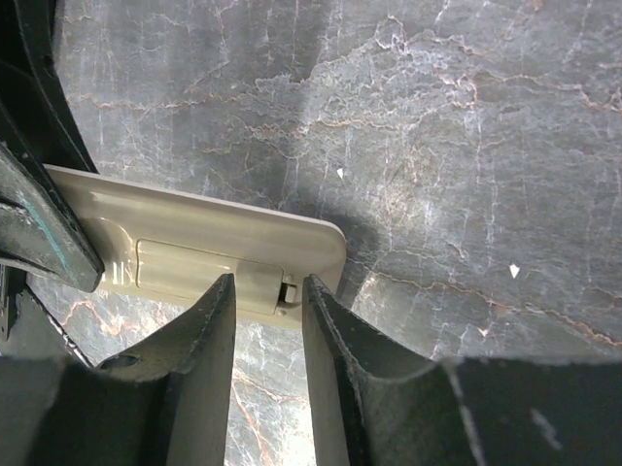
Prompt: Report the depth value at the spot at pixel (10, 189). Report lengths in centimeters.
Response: 13.3 centimeters.

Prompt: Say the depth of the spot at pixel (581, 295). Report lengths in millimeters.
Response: 132 millimeters.

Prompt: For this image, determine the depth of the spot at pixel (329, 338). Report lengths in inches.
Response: 3.6 inches.

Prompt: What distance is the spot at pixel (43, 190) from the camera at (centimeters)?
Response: 13.4 centimeters.

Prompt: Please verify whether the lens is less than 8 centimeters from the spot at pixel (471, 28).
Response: No.

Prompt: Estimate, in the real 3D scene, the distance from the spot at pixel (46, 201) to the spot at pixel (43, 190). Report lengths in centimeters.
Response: 0.4 centimeters.

